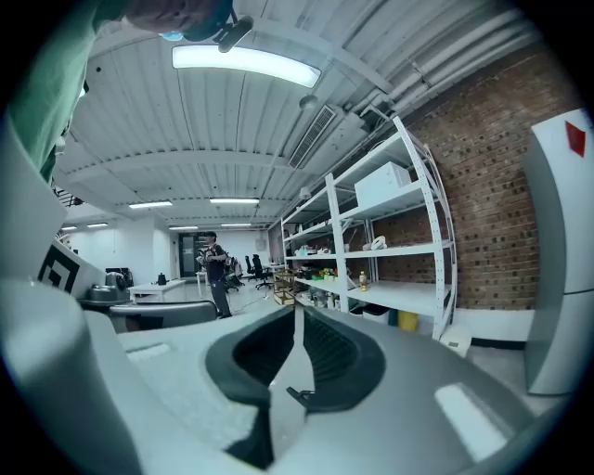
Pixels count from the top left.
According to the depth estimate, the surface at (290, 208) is 4.24 m from the camera.
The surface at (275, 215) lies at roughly 5.70 m from the camera.
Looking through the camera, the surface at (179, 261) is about 5.07 m away.
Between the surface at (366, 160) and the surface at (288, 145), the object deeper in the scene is the surface at (288, 145).
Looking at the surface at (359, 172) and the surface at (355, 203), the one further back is the surface at (355, 203).
